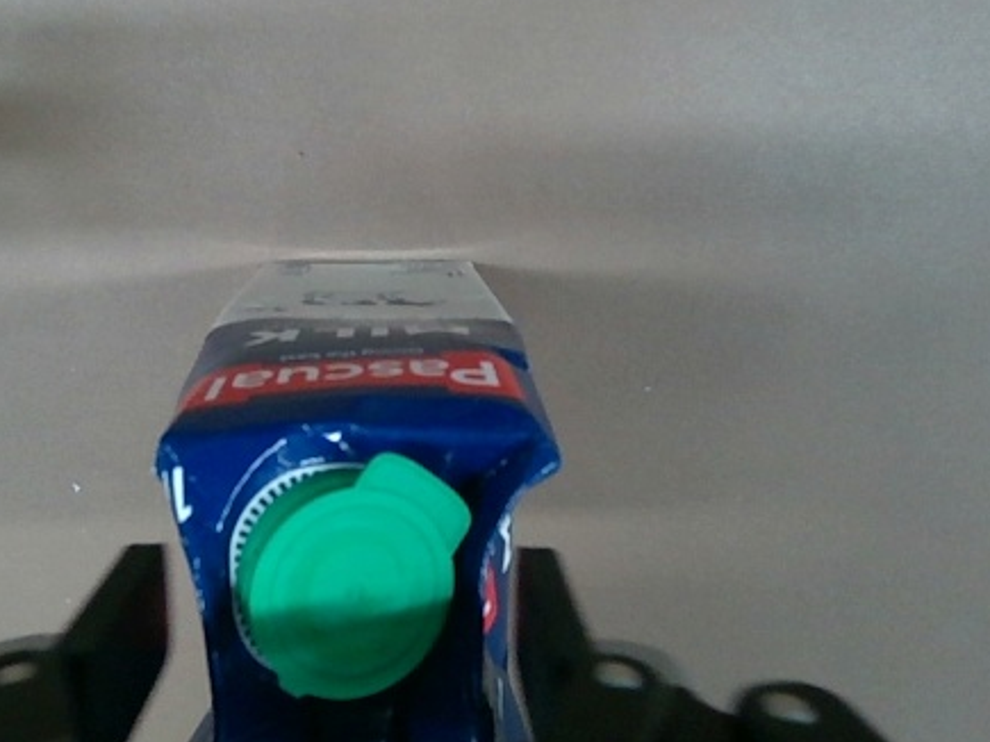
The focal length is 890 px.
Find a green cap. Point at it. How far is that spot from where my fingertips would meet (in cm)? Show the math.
Where the fingertips would meet: pixel (338, 621), depth ≈ 16.4 cm
Green cap: pixel (344, 579), depth ≈ 12.3 cm
Forward = object depth − fingertip depth = 12.3 − 16.4 = -4.1 cm
Right of the fingertips ≈ 0.3 cm
Down from the fingertips ≈ -2.2 cm
Distance = √(forward² + right² + down²) = √((-4.1)² + 0.3² + (-2.2)²) = 4.7 cm
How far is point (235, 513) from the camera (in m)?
0.129
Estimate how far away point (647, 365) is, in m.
0.324
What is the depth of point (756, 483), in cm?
33.4
